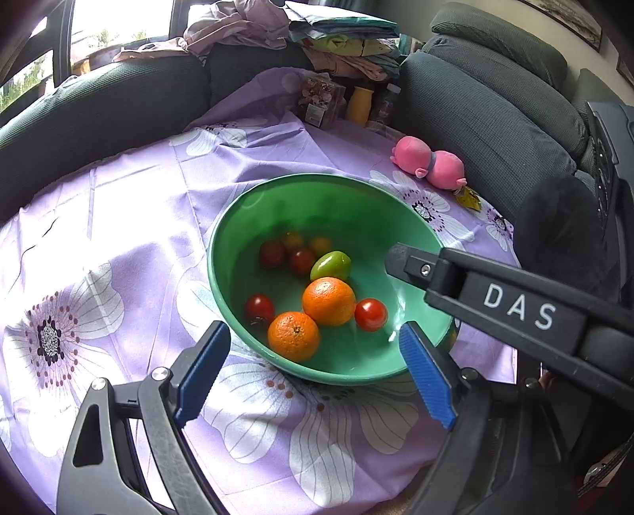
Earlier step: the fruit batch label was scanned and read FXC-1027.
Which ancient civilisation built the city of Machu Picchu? The Inca
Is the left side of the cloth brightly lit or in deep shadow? Brightly lit
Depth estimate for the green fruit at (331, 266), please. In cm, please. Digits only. 22.5
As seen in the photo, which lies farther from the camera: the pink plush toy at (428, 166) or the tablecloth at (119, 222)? pink plush toy
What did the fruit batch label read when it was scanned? FXC-1027
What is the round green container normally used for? Holding or serving food
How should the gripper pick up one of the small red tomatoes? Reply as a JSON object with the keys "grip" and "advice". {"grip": "gentle", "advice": "Close the fingers slowly around its sides and stop at light contact so the skin doesn't split."}
